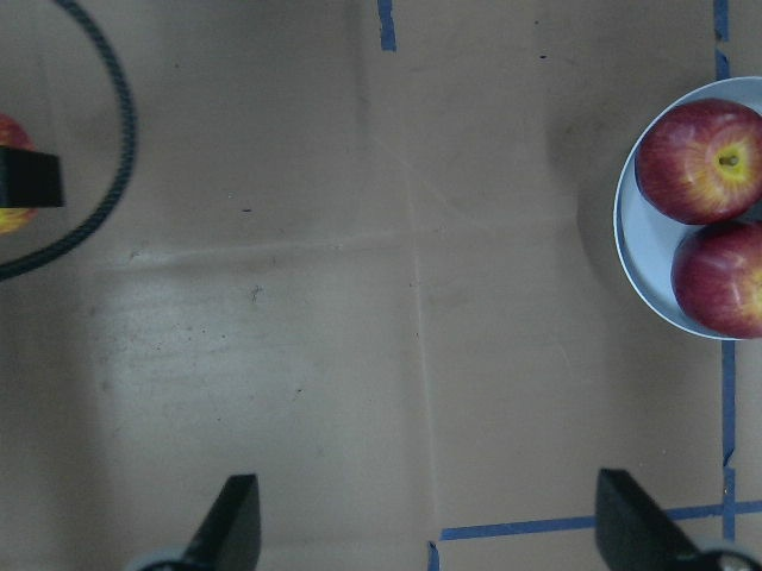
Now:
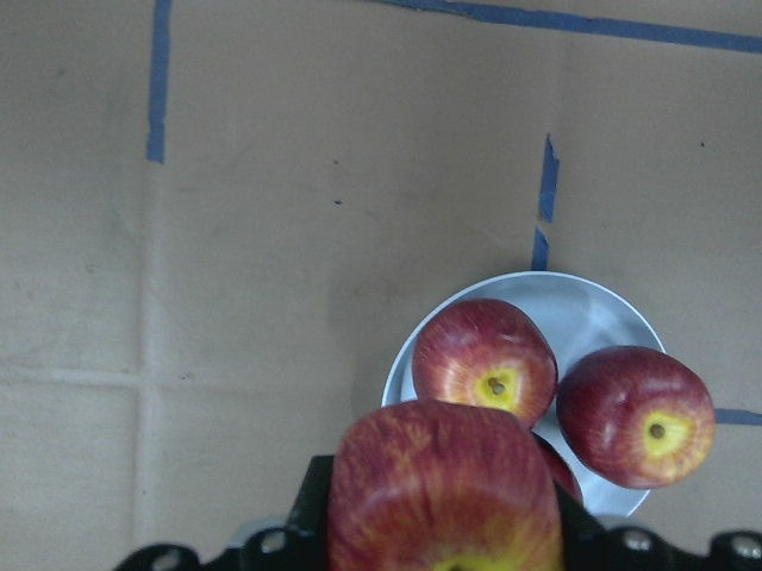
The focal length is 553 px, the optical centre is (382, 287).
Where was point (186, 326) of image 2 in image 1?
[433, 186]
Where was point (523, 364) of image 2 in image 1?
[749, 138]
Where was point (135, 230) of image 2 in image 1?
[381, 112]
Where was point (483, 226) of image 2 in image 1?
[669, 55]
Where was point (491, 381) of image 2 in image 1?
[726, 155]
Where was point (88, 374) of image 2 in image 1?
[360, 240]
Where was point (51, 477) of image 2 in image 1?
[341, 334]
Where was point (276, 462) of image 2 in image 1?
[522, 291]
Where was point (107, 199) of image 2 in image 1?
[356, 90]
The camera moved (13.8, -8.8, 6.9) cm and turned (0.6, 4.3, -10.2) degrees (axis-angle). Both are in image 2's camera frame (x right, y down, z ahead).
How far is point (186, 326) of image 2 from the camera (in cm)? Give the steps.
Same point in image 1: (433, 186)
Lens distortion: small
With the camera's turn undone = (433, 186) rotated by (-0.6, -4.3, 10.2) degrees = (408, 199)
Shift in x = 408 − 186 = 222 px
Pixels from centre = 408 − 382 = 26 px
Depth = (focal length × move right − pixels from centre × move ahead) ÷ shift = (553 × 13.8 − 26 × 6.9) ÷ 222 = (7631.4 − 179.4) ÷ 222 = 7452 ÷ 222 = 33.6 cm
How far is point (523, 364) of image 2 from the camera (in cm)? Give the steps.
Same point in image 1: (749, 138)
Lens distortion: small
With the camera's turn undone = (749, 138) rotated by (-0.6, -4.3, 10.2) degrees = (710, 211)
Shift in x = 710 − 523 = 187 px
Pixels from centre = 710 − 382 = 328 px
Depth = (focal length × move right − pixels from centre × move ahead) ÷ shift = (553 × 13.8 − 328 × 6.9) ÷ 187 = (7631.4 − 2263.2) ÷ 187 = 5368.2 ÷ 187 = 28.7 cm
